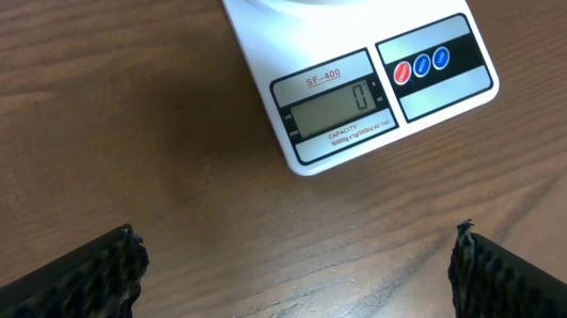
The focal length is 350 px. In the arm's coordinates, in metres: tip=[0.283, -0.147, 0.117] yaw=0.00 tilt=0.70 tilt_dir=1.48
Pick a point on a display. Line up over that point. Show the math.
Display: at (346, 102)
Going straight down, the gripper lands at: (284, 230)
Offset right in the picture ≈ 0.036 m
Offset up in the picture ≈ 0.078 m
Picture right, in the arm's axes = (cos(yaw), sin(yaw)) = (cos(0.00), sin(0.00)) = (1.000, 0.000)
Picture up, in the arm's axes = (-sin(yaw), cos(yaw)) = (0.000, 1.000)
Move = offset right × picture right + offset up × picture up = 0.036 × (1.000, 0.000) + 0.078 × (0.000, 1.000) = (0.036, 0.078) m
Goal = tip + move = (0.283, -0.147) + (0.036, 0.078) = (0.319, -0.069) m
Distance to move = √(0.036² + 0.078²) = 0.086 m
Already lined up (within 0.02 m)? 0.086 ≥ 0.02, so no
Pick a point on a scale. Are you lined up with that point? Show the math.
Scale: at (373, 66)
Going straight down, the gripper lands at: (284, 230)
Offset right in the picture ≈ 0.053 m
Offset up in the picture ≈ 0.102 m
Picture right, in the arm's axes = (cos(yaw), sin(yaw)) = (cos(0.00), sin(0.00)) = (1.000, 0.000)
Picture up, in the arm's axes = (-sin(yaw), cos(yaw)) = (0.000, 1.000)
Move = offset right × picture right + offset up × picture up = 0.053 × (1.000, 0.000) + 0.102 × (0.000, 1.000) = (0.053, 0.102) m
Goal = tip + move = (0.283, -0.147) + (0.053, 0.102) = (0.336, -0.045) m
Distance to move = √(0.053² + 0.102²) = 0.115 m
Lined up (within 0.02 m)? 0.115 ≥ 0.02, so no
